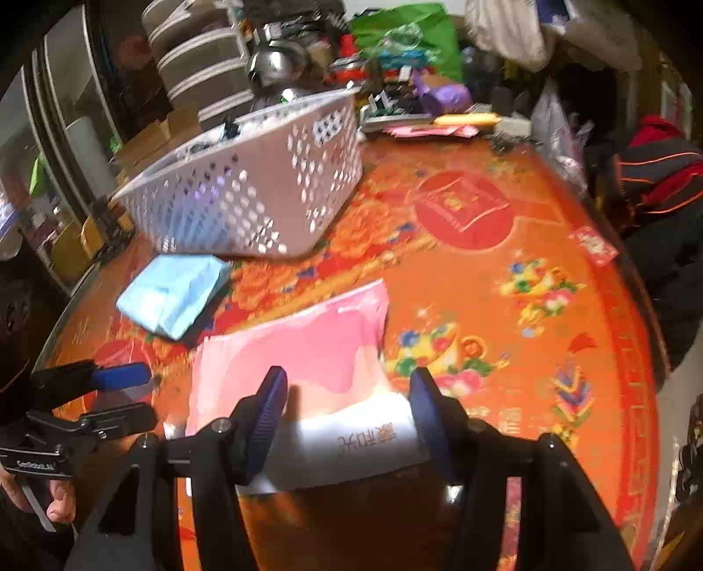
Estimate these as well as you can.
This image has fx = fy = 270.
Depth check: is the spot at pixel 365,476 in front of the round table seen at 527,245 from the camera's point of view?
yes

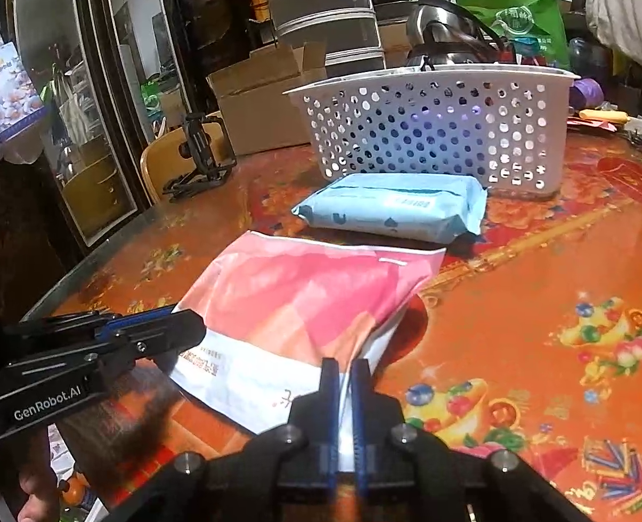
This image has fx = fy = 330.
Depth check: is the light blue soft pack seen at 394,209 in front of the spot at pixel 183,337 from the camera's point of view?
no

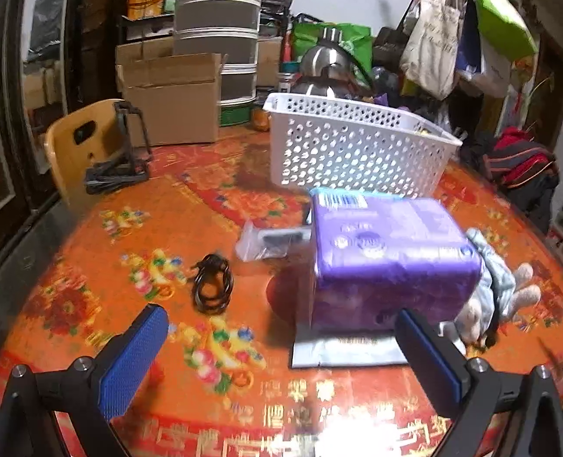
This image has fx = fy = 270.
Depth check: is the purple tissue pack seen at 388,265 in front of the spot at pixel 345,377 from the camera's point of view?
yes

